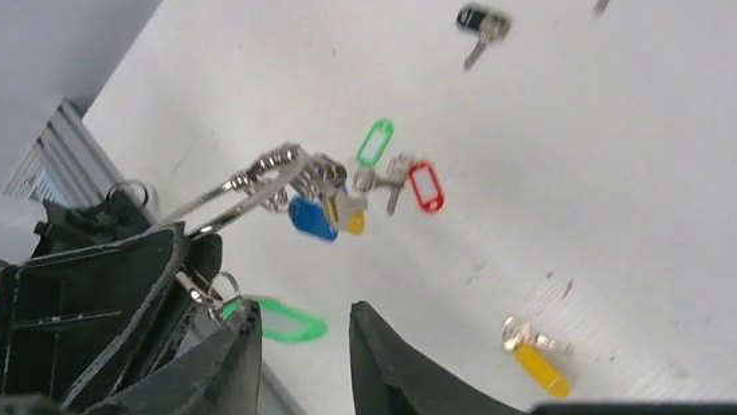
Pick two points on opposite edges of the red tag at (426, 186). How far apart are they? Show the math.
Actual size ≈ 4.6 cm
Endpoints: (418, 163), (435, 211)
Size in pixels = √((435 − 418)² + (211 − 163)²) = 51 px
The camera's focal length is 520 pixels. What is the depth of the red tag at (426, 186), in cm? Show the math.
Distance from the camera = focal length × actual size ÷ size in pixels = 520 × 4.6 ÷ 51 = 46.9 cm
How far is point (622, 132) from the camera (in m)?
0.390
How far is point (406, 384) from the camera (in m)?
0.087
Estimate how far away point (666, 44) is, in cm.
38.5
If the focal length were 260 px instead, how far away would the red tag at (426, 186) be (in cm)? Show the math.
Distance from the camera = focal length × actual size ÷ size in pixels = 260 × 4.6 ÷ 51 = 23.5 cm
